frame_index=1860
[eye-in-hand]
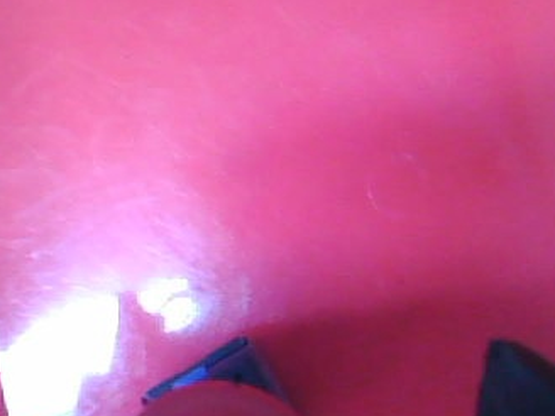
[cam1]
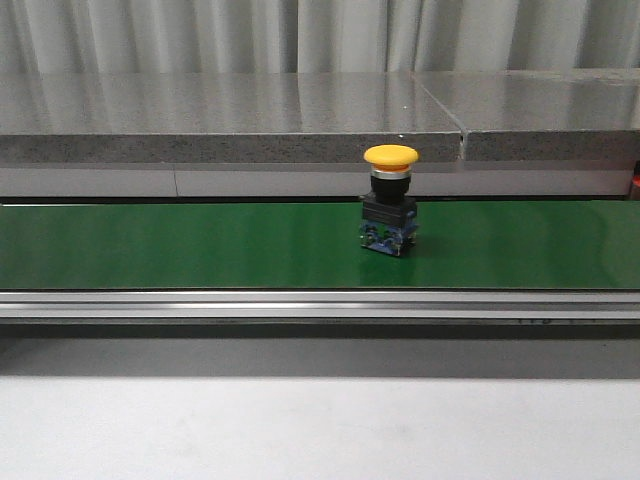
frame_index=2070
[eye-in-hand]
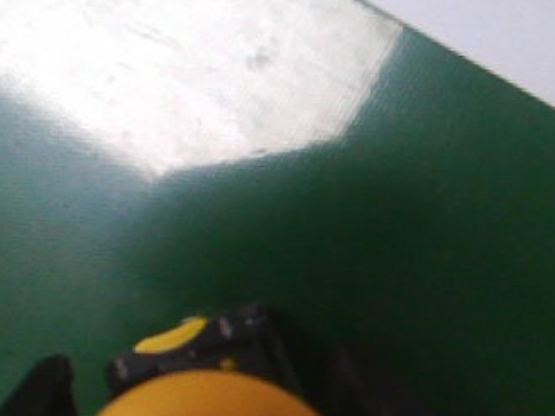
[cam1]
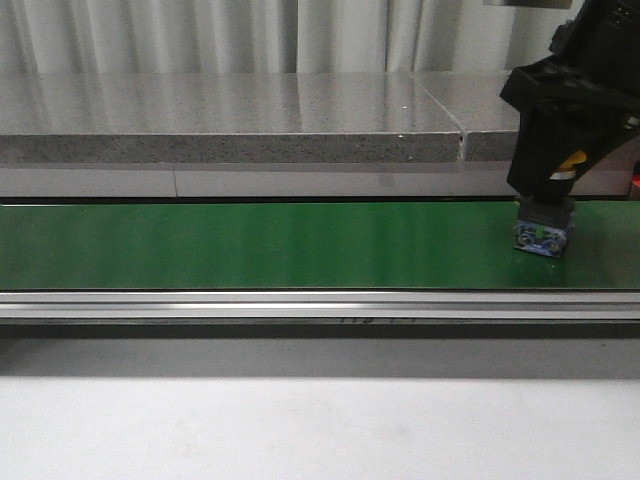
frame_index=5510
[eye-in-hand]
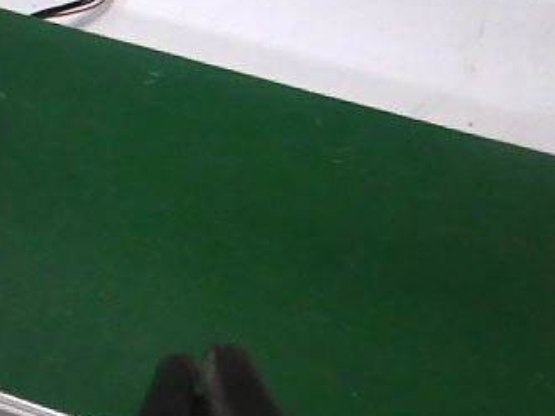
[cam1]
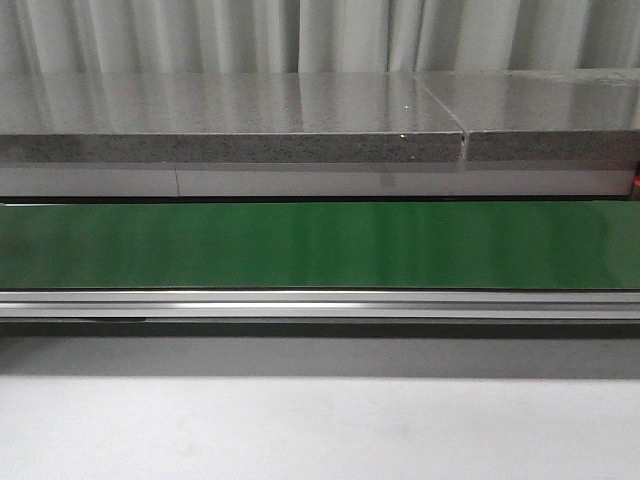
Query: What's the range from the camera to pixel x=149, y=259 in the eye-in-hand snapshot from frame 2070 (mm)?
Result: About 165 millimeters.
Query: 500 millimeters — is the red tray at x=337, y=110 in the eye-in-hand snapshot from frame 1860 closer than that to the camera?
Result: Yes.
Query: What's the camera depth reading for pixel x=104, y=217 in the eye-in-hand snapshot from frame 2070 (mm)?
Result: About 165 millimeters.
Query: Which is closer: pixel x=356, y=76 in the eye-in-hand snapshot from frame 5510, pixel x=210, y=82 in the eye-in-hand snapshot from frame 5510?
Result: Pixel x=210, y=82 in the eye-in-hand snapshot from frame 5510.
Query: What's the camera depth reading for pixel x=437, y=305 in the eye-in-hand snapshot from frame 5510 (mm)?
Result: About 288 millimeters.
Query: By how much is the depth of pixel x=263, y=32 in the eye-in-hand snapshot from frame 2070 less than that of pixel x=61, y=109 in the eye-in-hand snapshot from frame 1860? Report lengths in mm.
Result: 50 millimeters.
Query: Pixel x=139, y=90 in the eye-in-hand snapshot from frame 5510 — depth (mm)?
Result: About 325 millimeters.
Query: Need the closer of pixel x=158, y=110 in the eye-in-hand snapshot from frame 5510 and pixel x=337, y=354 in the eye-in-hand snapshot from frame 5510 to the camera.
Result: Pixel x=337, y=354 in the eye-in-hand snapshot from frame 5510.
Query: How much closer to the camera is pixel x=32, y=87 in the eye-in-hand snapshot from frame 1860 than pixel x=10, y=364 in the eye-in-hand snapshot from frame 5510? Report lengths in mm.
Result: 52 millimeters.
